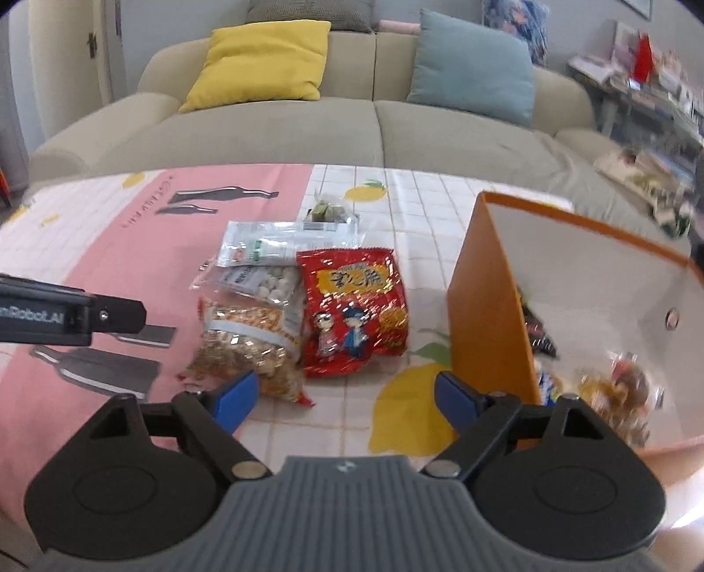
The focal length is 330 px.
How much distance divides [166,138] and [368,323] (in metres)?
0.73

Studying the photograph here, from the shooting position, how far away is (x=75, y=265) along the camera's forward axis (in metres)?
0.32

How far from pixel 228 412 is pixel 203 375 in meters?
0.15

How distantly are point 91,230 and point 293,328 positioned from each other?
0.39 m

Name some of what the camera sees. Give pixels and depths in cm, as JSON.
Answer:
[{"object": "orange box", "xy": [484, 308], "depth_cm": 19.9}, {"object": "peanut bag", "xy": [251, 343], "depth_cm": 21.2}, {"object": "red snack bag", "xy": [354, 310], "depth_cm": 26.1}, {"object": "white packet", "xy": [282, 244], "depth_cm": 31.1}, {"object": "tabletop", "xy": [106, 247], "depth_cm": 35.0}]

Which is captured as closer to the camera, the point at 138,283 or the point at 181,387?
the point at 181,387

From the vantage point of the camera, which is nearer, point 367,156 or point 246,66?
point 367,156

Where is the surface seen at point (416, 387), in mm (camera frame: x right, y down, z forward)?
(53, 69, 243)

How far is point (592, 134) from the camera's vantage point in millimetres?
906

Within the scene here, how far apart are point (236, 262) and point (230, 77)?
33.77 inches

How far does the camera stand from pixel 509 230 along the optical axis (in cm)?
25.5

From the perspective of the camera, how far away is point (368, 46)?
36.97 inches

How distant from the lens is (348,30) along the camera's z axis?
0.93 meters

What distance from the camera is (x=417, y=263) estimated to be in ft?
1.15

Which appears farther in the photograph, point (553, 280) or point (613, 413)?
point (553, 280)

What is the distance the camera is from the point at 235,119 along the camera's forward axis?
27.99 inches

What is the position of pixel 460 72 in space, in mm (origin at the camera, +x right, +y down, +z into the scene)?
(372, -740, 856)

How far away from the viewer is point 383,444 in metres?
0.21
